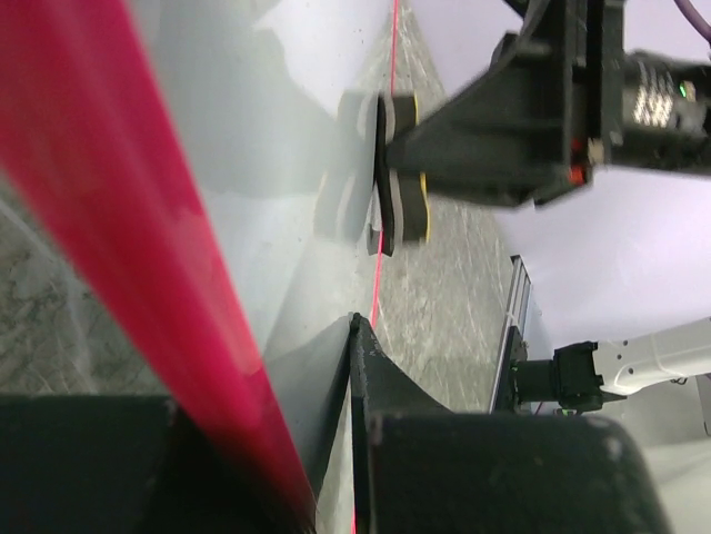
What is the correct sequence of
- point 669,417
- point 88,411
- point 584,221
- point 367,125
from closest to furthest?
point 88,411, point 367,125, point 584,221, point 669,417

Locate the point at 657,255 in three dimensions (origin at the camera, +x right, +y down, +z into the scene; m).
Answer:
(0.542, -0.026, 0.768)

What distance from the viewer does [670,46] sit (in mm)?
594

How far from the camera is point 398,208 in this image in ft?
0.660

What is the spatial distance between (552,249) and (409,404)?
85.0 centimetres

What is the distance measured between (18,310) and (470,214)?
603mm

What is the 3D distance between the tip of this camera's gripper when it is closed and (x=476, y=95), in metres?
0.130

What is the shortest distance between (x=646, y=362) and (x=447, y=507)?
1.978 feet

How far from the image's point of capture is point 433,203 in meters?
0.567

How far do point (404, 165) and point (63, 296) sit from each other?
167 mm

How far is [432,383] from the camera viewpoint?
0.474 metres

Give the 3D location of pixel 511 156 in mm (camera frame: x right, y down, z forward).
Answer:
(73, -52, 200)

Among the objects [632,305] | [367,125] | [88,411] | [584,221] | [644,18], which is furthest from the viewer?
[632,305]

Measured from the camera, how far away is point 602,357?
1.859 ft

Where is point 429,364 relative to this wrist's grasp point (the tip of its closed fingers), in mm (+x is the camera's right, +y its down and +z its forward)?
(88, 85, 325)

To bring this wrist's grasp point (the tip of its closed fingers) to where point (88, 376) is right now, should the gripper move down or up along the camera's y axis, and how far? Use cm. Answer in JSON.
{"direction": "down", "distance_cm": 3.2}

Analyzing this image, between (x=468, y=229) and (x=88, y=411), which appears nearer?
(x=88, y=411)

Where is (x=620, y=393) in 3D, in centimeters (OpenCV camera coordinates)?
(34.3, 15.8, 55.3)

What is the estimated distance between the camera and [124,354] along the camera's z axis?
0.705 feet

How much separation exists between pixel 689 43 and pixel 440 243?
439 mm

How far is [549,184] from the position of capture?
20.3cm

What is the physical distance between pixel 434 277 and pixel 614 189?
42.3cm

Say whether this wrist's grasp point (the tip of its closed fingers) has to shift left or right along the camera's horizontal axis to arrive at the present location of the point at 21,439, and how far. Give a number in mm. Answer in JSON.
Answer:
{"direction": "left", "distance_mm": 19}

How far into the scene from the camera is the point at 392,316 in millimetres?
431

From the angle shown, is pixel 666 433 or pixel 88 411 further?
pixel 666 433

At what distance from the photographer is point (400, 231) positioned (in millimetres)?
204

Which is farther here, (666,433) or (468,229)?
(666,433)
